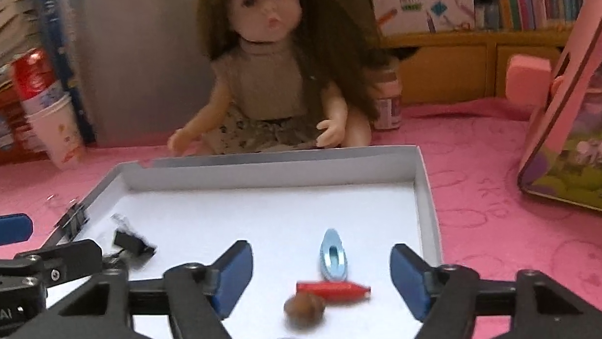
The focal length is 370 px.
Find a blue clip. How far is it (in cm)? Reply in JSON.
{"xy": [333, 254], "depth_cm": 23.9}
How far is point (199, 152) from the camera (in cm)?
36.9
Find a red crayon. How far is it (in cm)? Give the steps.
Location: (333, 292)
Edges: (296, 291), (370, 293)
Size in pixels = √((370 - 296)² + (293 - 291)²) = 74 px
Actual size ≈ 4.4 cm
Depth = focal length · actual size / size in pixels = 370 · 4.4 / 74 = 22.0 cm
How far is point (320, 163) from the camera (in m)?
0.309
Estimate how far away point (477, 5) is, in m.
0.364
